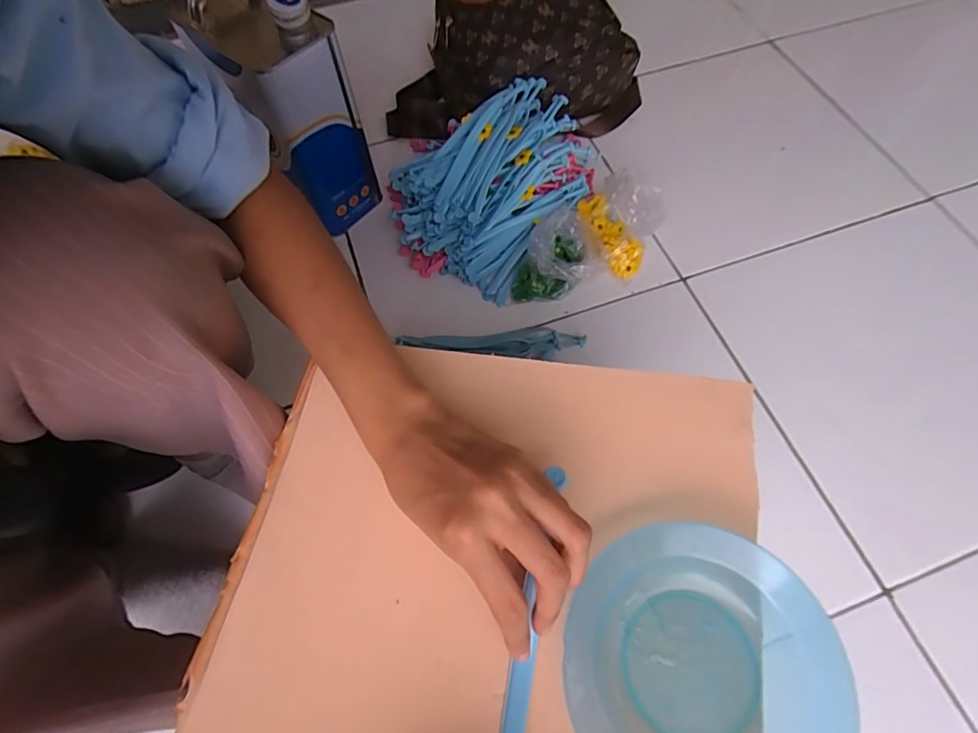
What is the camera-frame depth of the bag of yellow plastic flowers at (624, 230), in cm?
63.9
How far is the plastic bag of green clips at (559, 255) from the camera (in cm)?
63.6
